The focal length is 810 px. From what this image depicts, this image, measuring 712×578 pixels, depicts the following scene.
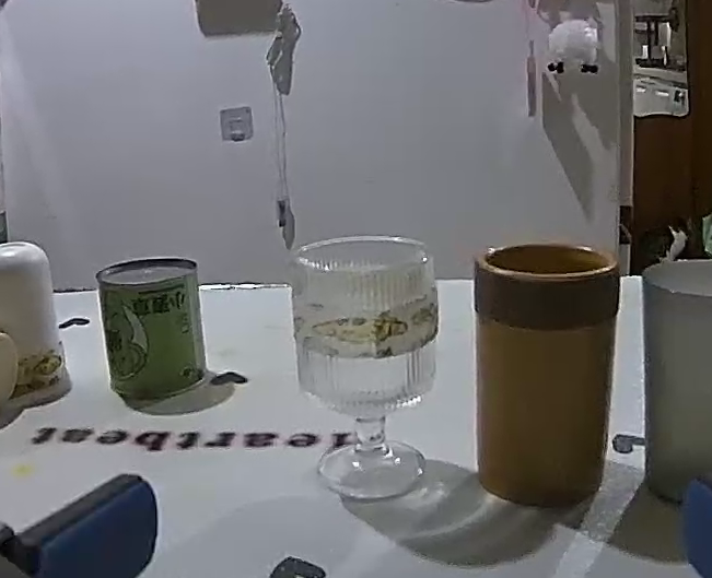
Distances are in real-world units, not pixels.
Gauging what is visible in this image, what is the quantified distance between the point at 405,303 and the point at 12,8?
1.238 m

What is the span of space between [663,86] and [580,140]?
7.182ft

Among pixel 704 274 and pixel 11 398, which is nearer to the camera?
pixel 704 274

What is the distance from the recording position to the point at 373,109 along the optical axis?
51.43 inches

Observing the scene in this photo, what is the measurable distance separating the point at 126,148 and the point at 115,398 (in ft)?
2.991

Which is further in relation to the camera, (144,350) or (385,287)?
(144,350)

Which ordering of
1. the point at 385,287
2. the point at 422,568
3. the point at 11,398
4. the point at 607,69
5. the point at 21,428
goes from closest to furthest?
1. the point at 422,568
2. the point at 385,287
3. the point at 21,428
4. the point at 11,398
5. the point at 607,69

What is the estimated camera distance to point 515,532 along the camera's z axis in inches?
13.97

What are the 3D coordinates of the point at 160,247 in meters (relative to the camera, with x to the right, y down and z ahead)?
(-0.342, -0.071, 1.393)

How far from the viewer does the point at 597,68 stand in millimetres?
1239

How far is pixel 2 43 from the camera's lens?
131.8 centimetres

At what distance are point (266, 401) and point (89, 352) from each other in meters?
0.186

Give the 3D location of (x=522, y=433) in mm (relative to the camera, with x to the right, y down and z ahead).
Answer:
(77, 67, 369)

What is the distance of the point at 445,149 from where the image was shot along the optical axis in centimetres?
131.3

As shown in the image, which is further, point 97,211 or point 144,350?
point 97,211

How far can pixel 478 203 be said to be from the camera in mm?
1331

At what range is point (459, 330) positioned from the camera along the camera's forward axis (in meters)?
0.637

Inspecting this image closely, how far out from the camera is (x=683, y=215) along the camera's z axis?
328.4 centimetres

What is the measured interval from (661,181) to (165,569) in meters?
3.293

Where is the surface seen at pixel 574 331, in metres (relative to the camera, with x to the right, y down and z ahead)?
(0.096, 0.019, 0.350)

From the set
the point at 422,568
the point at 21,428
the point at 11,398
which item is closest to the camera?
the point at 422,568

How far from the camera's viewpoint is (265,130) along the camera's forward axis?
4.359ft

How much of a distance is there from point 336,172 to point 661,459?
40.25 inches
